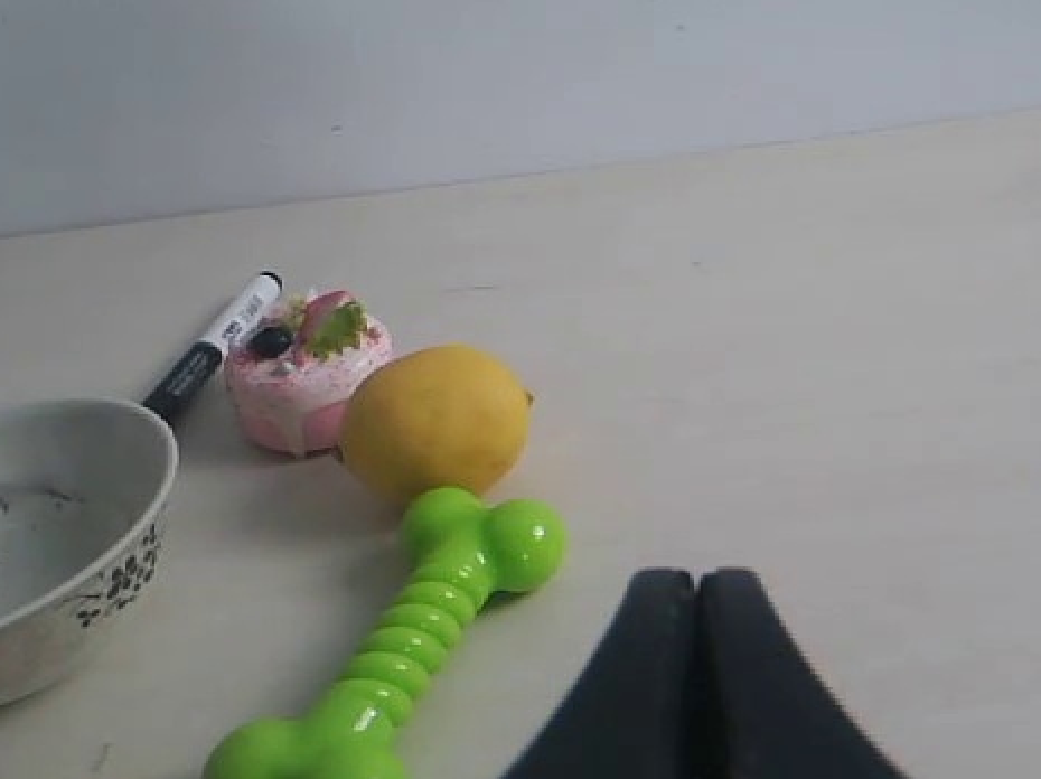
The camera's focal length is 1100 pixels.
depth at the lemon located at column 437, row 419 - 386 mm
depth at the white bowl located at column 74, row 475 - 406 mm
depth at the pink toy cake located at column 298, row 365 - 438 mm
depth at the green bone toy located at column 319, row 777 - 288 mm
